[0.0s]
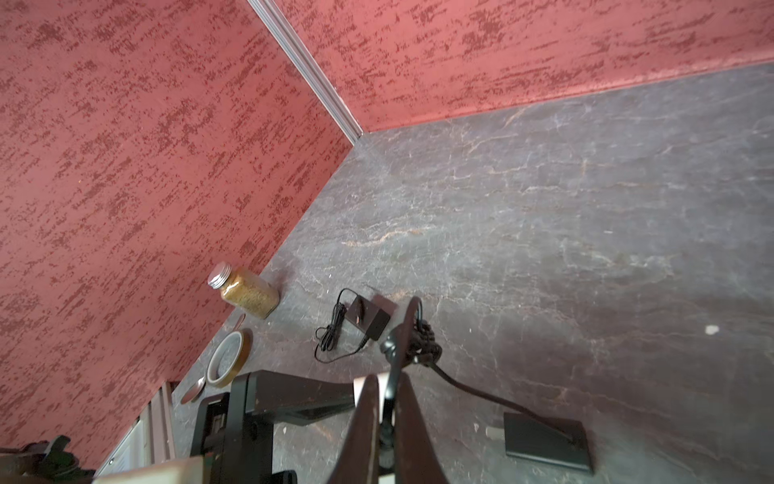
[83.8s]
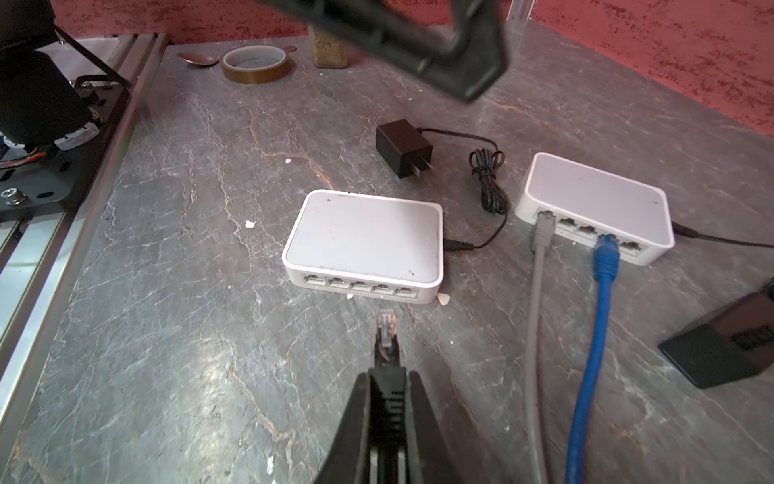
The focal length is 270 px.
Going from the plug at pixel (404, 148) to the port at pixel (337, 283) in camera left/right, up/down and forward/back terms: 5.0 cm left, 10.2 cm down and 6.3 cm back.
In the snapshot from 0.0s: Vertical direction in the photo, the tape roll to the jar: up.
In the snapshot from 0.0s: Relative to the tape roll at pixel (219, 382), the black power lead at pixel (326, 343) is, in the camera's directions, 19.7 cm right, 9.2 cm up and 8.5 cm back.
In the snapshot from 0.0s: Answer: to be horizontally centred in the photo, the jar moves right.
